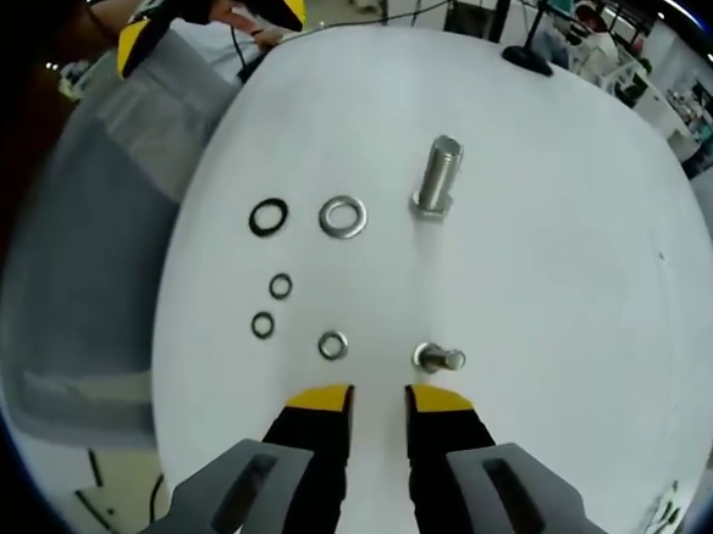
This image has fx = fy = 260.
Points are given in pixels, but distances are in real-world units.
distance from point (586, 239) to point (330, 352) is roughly 10 in
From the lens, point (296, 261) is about 7 in away.
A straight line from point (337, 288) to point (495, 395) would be 5 in long.
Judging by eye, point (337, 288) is 7 in from the camera.
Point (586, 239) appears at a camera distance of 7 in.
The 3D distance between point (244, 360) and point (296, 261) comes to 3 in.
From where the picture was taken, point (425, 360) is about 6 in away.
